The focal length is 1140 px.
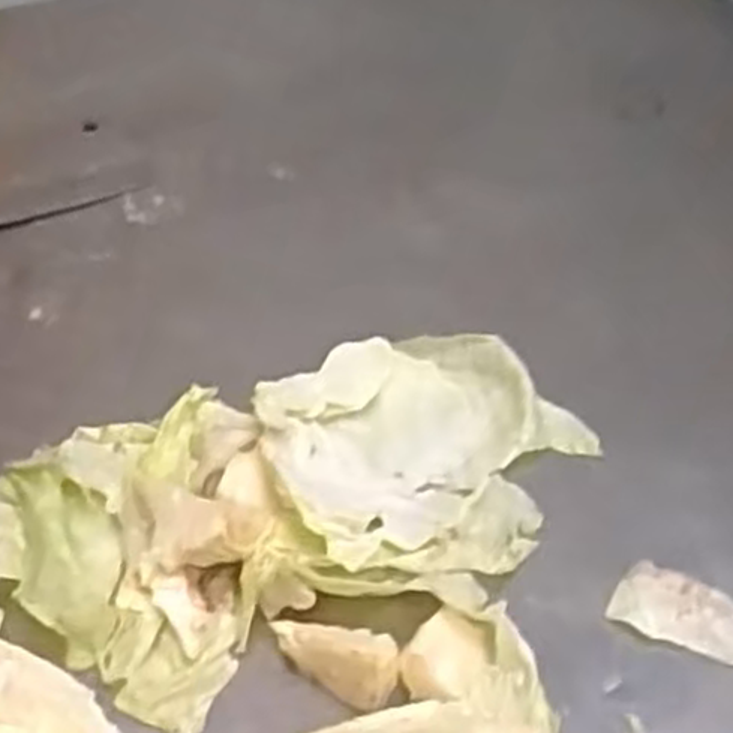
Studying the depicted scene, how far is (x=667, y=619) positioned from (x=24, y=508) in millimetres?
302

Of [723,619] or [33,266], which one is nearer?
[723,619]

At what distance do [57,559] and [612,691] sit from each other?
0.25 m

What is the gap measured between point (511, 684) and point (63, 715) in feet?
0.58

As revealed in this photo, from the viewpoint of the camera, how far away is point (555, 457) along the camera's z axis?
61.1 cm

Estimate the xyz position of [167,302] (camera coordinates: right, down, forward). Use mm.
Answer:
(-124, -40, 705)

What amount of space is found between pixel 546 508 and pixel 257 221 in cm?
28.3

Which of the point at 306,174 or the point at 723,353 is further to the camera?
the point at 306,174

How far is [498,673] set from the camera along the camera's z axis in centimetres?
47.3

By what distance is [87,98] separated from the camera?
0.87 meters

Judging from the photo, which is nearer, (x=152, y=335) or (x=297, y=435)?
(x=297, y=435)

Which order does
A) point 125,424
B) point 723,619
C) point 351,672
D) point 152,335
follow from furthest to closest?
point 152,335, point 125,424, point 723,619, point 351,672

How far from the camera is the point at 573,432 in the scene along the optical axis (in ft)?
2.03

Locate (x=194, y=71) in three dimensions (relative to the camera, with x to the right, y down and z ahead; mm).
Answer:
(-139, -237, 913)

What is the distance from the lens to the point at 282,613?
1.697 ft

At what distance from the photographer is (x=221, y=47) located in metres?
0.95

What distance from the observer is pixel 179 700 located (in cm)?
48.5

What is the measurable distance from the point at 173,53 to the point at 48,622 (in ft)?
1.87

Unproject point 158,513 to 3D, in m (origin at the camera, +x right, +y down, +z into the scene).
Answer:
(-0.096, 0.068, 0.525)

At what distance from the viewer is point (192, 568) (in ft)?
1.72

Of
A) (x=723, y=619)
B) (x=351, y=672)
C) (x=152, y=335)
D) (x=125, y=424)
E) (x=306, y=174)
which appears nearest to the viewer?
(x=351, y=672)

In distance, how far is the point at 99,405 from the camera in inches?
24.19

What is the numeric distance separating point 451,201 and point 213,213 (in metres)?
0.16
